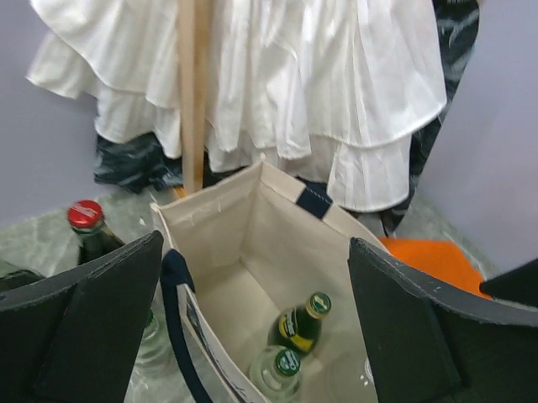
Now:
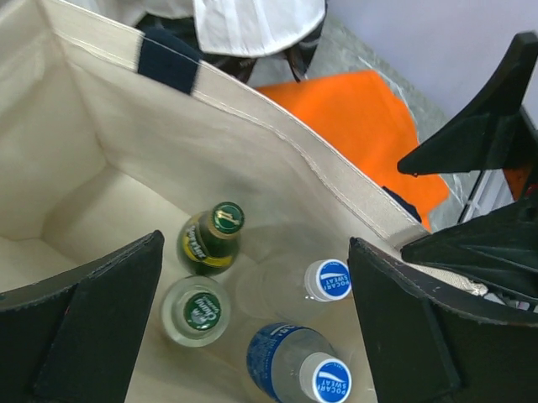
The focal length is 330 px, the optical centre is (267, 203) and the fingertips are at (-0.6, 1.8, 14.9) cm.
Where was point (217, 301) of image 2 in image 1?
[299, 359]
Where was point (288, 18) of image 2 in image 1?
[384, 194]
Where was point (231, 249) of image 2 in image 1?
[314, 333]
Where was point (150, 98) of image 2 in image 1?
[295, 218]
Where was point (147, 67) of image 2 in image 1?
[302, 201]
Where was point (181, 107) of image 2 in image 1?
[312, 227]
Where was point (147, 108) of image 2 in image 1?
[289, 225]
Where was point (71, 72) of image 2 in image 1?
[255, 198]
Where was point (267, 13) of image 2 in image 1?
[371, 189]
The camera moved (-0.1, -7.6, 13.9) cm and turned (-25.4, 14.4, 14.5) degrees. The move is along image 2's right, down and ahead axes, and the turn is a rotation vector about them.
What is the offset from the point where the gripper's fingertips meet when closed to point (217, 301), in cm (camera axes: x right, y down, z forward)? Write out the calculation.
Same point in image 1: (299, 359)
Lens distortion: small
Corrected for the turn = (299, 359) rotated by (25.4, -14.4, -14.5) degrees = (233, 202)
Disparity in y = 202 - 301 = -99 px
Pixels from centre = 202 - 203 = -1 px
Depth = (focal length · move down - pixels from centre · move ahead) / disparity = (330 · (-7.6) - (-1) · 13.9) / (-99) = (-2508 - (-13.9)) / (-99) = -2494.1 / (-99) = 25.2 cm
Right of the camera = (x - centre x) · depth / focal length = (217 - 267) · 25.2 / 330 = -3.8 cm
Down from the camera = (y - centre y) · depth / focal length = (301 - 203) · 25.2 / 330 = 7.5 cm
From the fingertips = (right, down, depth) - fingertips = (-3.8, 7.5, 25.2) - (-0.6, 1.8, 14.9) = (-3.2, 5.7, 10.3) cm
If I closed now, would that point be between the fingertips? no
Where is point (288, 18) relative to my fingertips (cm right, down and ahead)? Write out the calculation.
Same point in image 1: (384, 194)
Lens distortion: small
Corrected for the turn = (384, 194) rotated by (25.4, -14.4, -14.5) degrees = (279, 19)
Disparity in x = 279 - 288 = -9 px, too small to triangulate
Estimated depth ≈ 25.2 cm
Right of the camera ≈ 1.6 cm
Down from the camera ≈ -14.3 cm
From the fingertips = (right, down, depth) - fingertips = (1.6, -14.3, 25.2) - (-0.6, 1.8, 14.9) = (2.2, -16.1, 10.3) cm
If I closed now, would that point be between the fingertips? no
